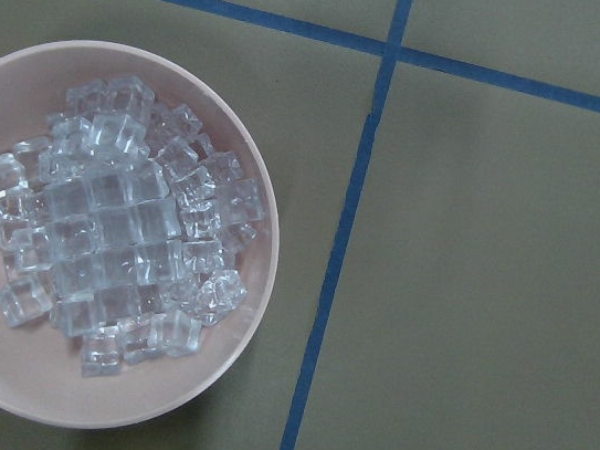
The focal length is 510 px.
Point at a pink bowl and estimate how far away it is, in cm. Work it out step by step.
Pixel: (248, 331)
Opposite edges: (106, 42), (106, 427)
Span in pixels = 427 - 42 = 385 px
Real span ≈ 19.9 cm
Depth = focal length × real span / span in pixels = 510 × 19.9 / 385 = 26.4 cm
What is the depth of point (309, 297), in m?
0.361
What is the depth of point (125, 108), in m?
0.295
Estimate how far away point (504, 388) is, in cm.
36.3
